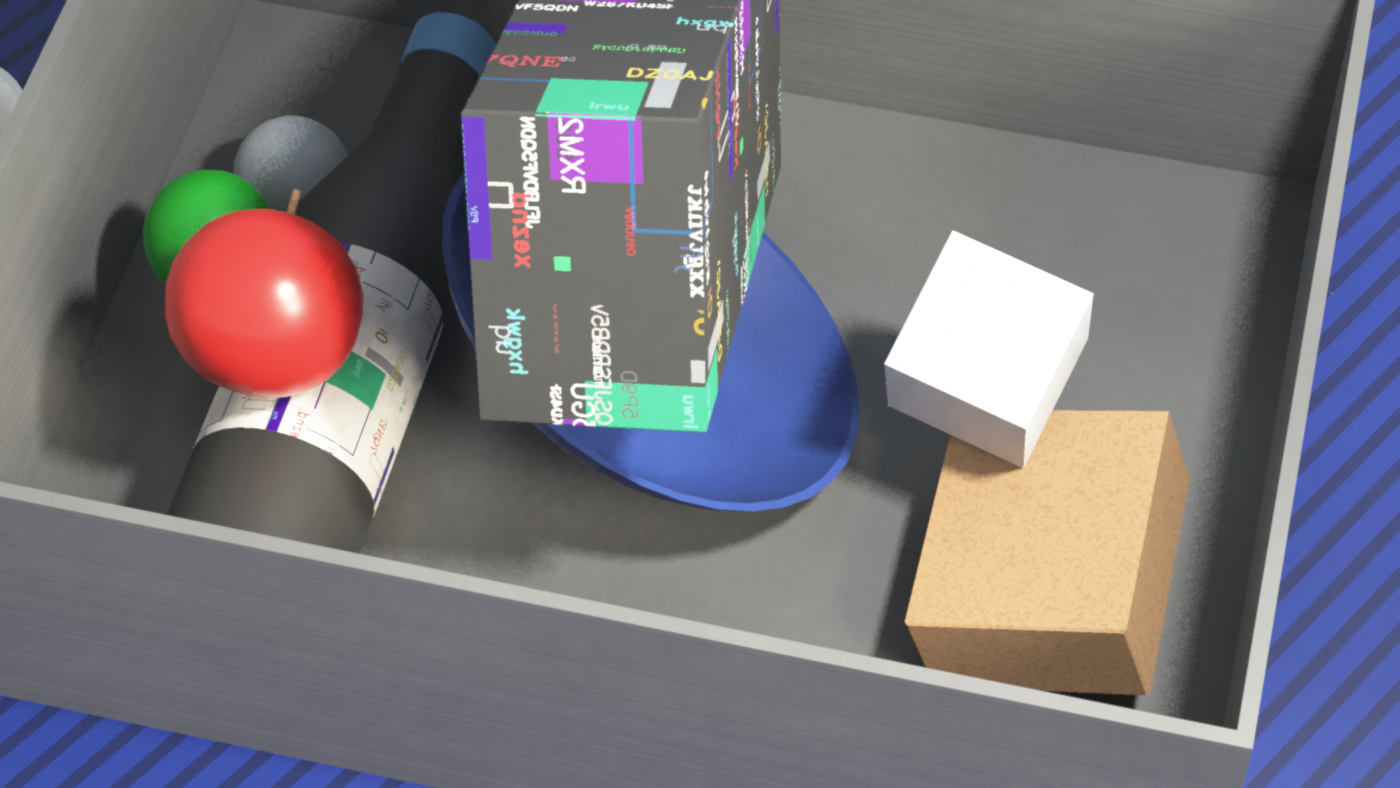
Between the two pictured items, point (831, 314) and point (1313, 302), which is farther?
point (831, 314)

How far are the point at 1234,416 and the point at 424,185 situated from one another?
10.89 inches

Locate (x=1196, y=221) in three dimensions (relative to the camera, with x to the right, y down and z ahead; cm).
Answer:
(17.1, -5.9, 107.7)

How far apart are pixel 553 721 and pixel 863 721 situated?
9.8 centimetres

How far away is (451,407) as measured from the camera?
40.81 inches

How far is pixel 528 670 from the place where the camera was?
884mm

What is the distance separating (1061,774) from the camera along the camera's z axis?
858 millimetres

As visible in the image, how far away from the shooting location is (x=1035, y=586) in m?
0.939

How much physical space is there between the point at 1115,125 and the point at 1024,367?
185mm

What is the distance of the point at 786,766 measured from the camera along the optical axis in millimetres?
893

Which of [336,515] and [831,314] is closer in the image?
[336,515]

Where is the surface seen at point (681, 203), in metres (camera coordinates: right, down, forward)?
(-0.005, -0.051, 0.846)

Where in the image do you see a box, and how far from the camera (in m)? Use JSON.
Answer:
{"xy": [618, 205], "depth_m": 0.849}

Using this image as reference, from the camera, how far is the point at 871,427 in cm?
102.9

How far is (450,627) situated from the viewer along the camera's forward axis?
875mm

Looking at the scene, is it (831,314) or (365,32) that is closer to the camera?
(831,314)

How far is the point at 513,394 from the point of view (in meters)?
0.883
